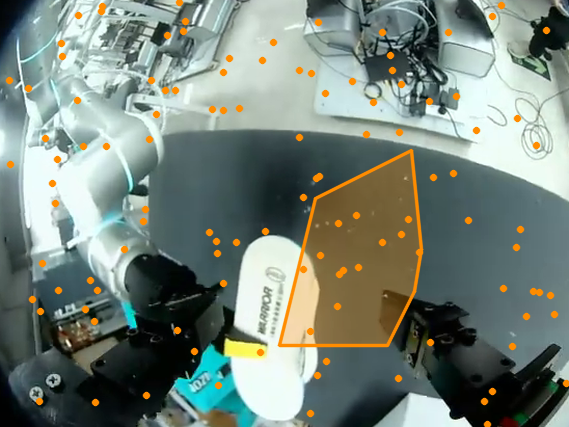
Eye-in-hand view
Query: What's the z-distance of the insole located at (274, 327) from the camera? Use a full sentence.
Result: The picture puts the insole located at (274, 327) at a depth of 17.4 centimeters.
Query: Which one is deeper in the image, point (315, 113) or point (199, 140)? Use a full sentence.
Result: Between point (199, 140) and point (315, 113), the more distant from the lens is point (315, 113).
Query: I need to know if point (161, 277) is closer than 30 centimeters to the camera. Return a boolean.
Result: true
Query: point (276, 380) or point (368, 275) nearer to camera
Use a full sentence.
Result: Of point (276, 380) and point (368, 275), the shallower in depth is point (276, 380).
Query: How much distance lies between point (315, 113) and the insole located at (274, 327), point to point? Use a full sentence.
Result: Taking depth into account, point (315, 113) and the insole located at (274, 327) are 105.8 centimeters apart.
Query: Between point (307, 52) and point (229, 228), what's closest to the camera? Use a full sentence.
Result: Checking point (307, 52) against point (229, 228), the one with less depth is point (229, 228).
